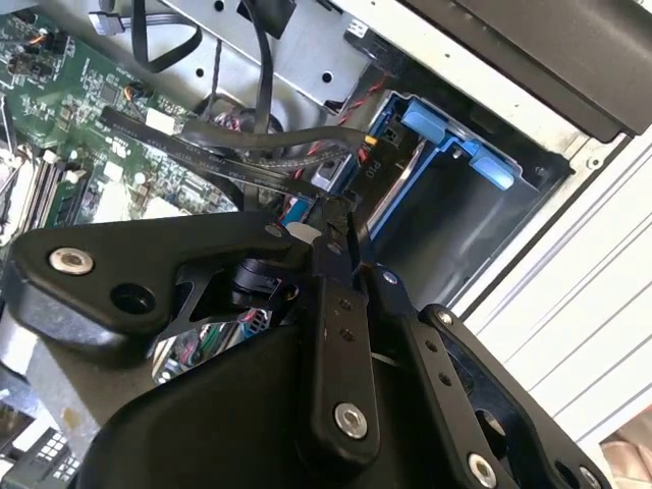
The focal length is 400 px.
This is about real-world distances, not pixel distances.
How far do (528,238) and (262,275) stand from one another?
102 mm

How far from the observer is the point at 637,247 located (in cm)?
31.6

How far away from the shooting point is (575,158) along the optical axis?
13.4 centimetres

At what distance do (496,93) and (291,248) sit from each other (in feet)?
0.273

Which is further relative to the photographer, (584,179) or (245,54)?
(245,54)

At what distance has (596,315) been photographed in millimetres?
343

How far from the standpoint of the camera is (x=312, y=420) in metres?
0.062

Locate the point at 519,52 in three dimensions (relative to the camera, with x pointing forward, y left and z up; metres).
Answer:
(0.123, -0.060, 0.059)

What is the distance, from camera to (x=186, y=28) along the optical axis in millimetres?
280

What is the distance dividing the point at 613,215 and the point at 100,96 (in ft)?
1.307

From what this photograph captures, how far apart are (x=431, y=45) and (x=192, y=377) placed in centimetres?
11.7

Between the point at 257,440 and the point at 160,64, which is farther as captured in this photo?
the point at 160,64

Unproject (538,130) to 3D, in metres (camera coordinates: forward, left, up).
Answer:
(0.132, -0.070, 0.037)

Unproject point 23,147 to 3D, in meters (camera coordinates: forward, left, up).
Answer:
(0.311, 0.236, 0.076)

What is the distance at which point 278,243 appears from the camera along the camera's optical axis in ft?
0.348

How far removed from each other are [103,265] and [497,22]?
0.125m

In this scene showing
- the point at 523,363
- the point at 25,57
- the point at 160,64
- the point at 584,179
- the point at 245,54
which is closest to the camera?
the point at 584,179

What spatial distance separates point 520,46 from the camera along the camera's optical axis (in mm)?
122

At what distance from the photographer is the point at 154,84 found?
0.965ft

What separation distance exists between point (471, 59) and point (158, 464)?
0.133m

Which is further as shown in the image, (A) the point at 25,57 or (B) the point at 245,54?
(A) the point at 25,57

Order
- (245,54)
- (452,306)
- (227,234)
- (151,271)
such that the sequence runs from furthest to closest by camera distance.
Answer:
(245,54) > (452,306) > (227,234) > (151,271)

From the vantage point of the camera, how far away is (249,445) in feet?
0.200
